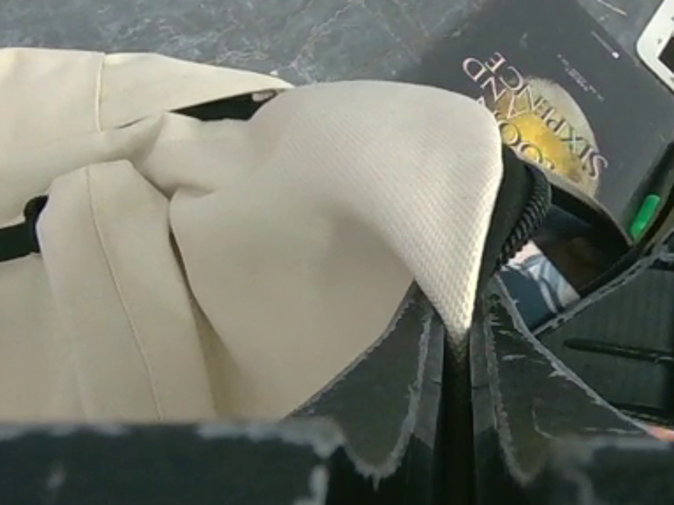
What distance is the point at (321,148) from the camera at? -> 0.167 metres
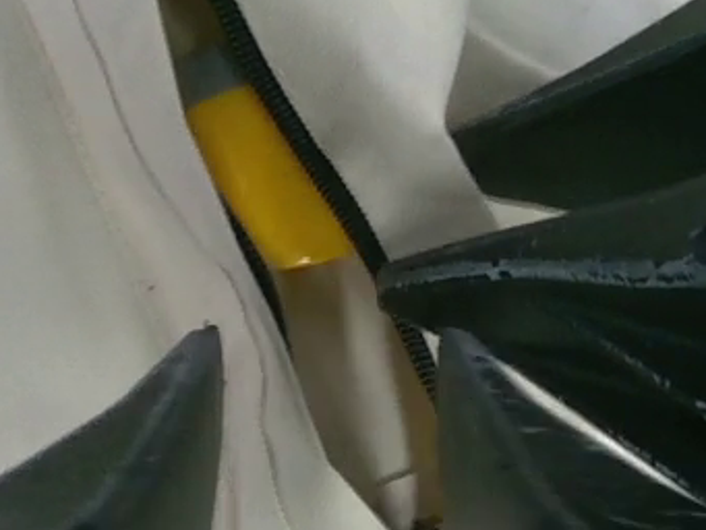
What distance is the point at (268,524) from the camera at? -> 0.183 metres
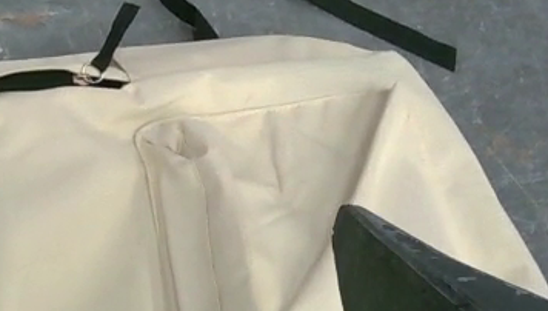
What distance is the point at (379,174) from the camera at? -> 0.389 metres
